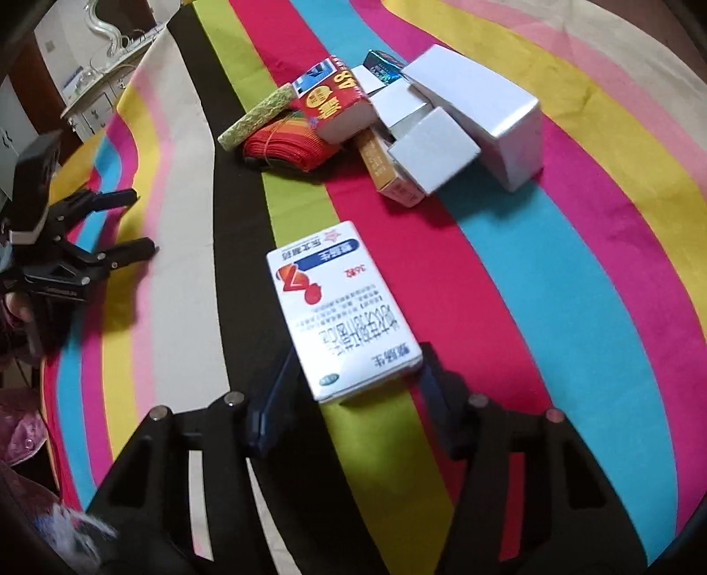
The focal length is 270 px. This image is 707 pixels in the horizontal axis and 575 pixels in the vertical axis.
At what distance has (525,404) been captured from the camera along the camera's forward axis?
0.113 metres

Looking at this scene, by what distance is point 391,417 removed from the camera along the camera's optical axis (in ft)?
0.394

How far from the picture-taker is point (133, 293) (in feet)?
0.555

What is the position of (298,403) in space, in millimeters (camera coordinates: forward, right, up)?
(128, -31, -64)

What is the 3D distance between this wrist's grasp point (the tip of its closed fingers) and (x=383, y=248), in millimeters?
68

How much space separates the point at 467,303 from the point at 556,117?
15.9 cm

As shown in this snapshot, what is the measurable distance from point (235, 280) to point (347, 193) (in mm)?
97

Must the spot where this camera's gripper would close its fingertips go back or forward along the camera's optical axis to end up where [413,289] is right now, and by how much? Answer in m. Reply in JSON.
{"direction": "forward", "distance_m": 0.023}

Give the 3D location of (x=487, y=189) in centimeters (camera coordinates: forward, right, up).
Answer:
(17.1, 9.2, 6.5)

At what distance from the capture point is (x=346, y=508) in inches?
3.99

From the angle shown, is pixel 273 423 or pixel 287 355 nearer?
pixel 273 423

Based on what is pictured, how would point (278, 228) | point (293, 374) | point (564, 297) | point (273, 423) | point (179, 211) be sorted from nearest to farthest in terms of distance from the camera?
point (273, 423) < point (293, 374) < point (564, 297) < point (278, 228) < point (179, 211)

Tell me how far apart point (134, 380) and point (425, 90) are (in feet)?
0.952

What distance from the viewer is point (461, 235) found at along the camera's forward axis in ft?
0.538

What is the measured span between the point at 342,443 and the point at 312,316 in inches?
2.61

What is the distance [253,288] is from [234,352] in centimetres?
4.2

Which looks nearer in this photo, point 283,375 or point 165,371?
point 283,375

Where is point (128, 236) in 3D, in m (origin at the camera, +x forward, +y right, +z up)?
(0.198, -0.228, 0.044)

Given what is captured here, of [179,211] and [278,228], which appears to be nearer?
[278,228]

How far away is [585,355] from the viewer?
11.0 cm

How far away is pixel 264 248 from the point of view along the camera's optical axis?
173 mm

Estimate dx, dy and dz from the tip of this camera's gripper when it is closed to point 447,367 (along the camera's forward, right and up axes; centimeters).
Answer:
(0.1, 4.5, -0.8)

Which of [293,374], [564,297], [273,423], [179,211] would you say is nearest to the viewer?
[273,423]

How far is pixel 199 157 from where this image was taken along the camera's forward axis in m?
0.238

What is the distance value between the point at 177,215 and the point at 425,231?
0.682ft

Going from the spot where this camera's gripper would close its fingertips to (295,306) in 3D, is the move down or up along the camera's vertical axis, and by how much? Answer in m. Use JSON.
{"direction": "up", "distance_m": 0.026}

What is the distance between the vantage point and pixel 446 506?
0.309 feet
